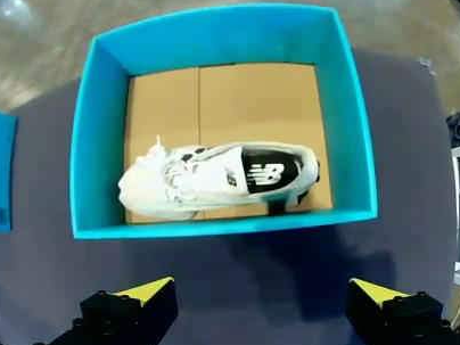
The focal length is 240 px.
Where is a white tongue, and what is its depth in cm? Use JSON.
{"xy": [218, 174], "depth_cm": 27.2}
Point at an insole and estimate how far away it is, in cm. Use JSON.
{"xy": [271, 171], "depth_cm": 33.4}
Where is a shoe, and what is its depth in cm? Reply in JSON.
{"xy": [174, 183], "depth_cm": 28.5}
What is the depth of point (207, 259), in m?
0.376
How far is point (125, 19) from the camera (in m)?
1.192
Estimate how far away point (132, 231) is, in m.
0.236
